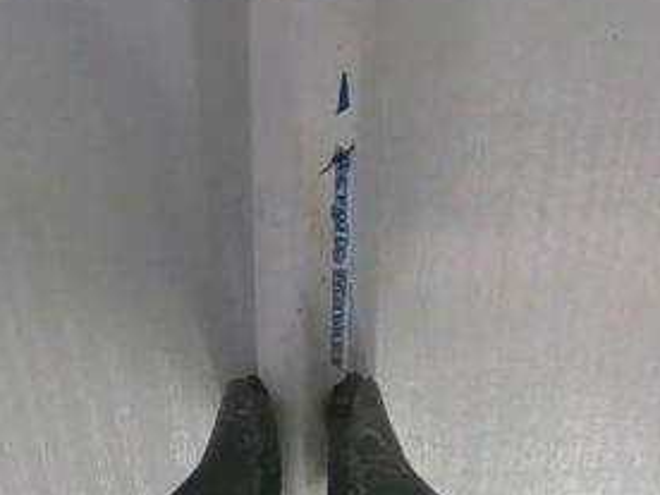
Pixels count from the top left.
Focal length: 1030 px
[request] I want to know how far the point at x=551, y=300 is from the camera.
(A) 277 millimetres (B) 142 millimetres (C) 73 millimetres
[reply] B
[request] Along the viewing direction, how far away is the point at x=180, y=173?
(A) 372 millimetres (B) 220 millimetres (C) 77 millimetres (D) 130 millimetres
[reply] D
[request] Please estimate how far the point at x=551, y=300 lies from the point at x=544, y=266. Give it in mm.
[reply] 6 millimetres
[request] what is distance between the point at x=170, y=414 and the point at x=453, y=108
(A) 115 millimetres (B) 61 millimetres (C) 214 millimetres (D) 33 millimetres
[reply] B
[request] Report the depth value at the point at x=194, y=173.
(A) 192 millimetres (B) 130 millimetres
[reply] B
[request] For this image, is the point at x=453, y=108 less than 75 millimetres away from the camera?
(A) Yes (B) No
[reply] B
